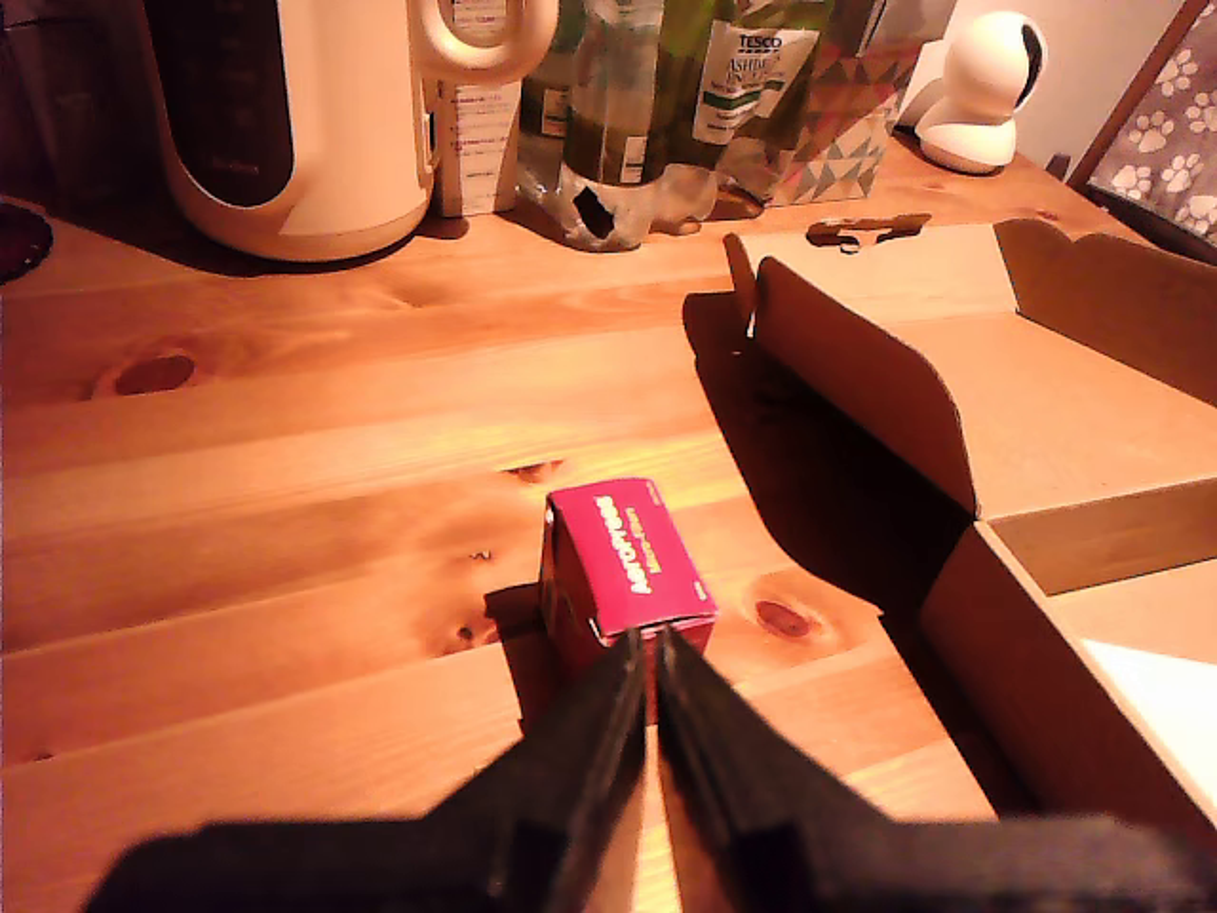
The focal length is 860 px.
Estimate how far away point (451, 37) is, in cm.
44.3
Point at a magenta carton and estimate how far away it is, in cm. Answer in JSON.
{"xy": [618, 571], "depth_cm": 27.3}
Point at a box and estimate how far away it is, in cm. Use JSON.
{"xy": [1033, 366], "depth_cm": 48.6}
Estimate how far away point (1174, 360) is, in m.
0.474
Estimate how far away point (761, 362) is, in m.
0.496
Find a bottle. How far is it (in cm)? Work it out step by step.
Pixel: (605, 198)
Opposite edges: (567, 122), (648, 126)
Apparent size = sqrt((648 - 567)^2 + (126 - 122)^2) = 81 px
True size: about 4.9 cm
Depth = focal length * true size / apparent size = 860 * 4.9 / 81 = 52.0 cm
